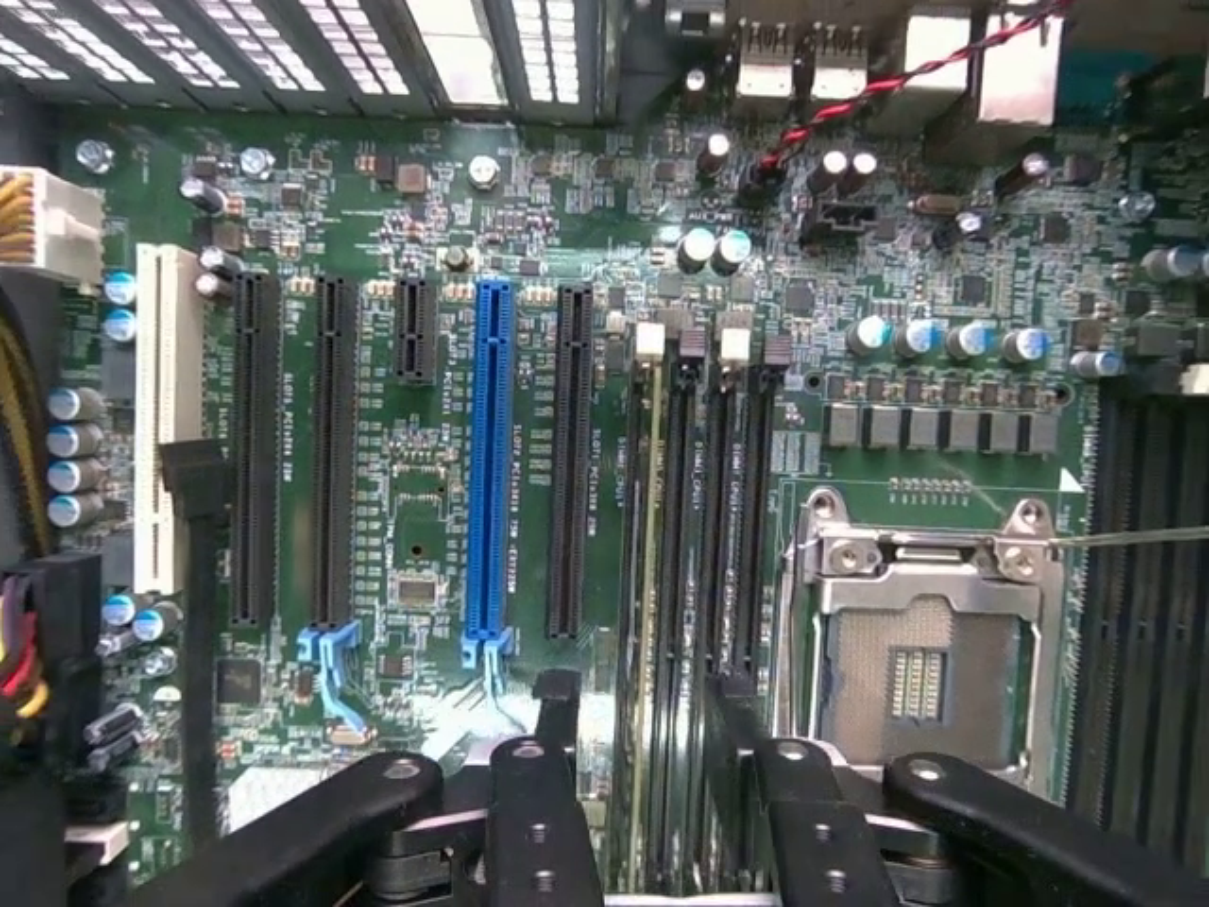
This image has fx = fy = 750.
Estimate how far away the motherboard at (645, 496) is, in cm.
19.7
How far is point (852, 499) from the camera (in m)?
0.198
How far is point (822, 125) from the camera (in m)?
0.191
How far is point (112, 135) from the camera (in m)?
0.191
